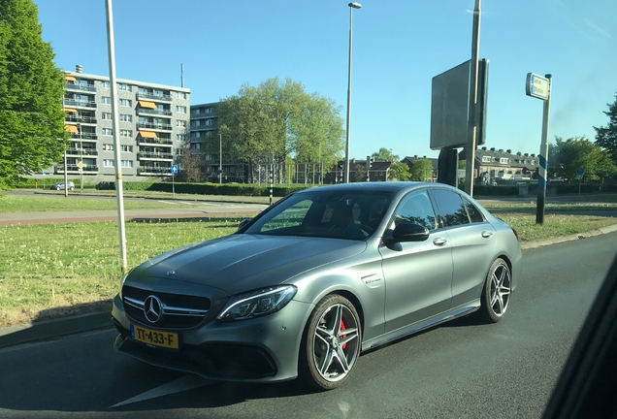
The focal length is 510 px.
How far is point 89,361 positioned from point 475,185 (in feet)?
201

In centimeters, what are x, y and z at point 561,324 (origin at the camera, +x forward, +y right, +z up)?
(566, 283, -129)

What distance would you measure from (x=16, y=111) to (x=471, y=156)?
26114mm

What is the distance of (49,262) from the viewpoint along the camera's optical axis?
28.8 feet

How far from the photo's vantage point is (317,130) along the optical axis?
2660 inches

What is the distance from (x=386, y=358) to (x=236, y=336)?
5.83ft

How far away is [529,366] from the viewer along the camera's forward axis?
4379mm

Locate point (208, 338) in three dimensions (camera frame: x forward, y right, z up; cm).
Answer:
(338, -67, -87)

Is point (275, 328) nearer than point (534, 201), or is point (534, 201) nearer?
point (275, 328)

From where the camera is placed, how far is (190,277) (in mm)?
3680

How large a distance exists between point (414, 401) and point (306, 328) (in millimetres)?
951

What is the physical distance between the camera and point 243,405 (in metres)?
3.55

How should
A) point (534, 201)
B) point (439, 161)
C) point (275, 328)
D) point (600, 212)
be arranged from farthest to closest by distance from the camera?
1. point (534, 201)
2. point (600, 212)
3. point (439, 161)
4. point (275, 328)

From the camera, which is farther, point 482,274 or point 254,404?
point 482,274

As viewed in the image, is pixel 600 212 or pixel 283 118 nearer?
pixel 600 212

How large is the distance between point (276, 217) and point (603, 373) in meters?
4.02

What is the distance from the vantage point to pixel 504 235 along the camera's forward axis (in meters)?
6.04

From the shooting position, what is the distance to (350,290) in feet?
12.8

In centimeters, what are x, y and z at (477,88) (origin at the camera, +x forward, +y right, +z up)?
(1312, 440, 314)

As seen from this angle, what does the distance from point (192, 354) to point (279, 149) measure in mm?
64438

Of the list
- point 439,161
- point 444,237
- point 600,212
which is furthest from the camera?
point 600,212

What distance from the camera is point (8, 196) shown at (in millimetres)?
34688

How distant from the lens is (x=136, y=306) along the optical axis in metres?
3.86
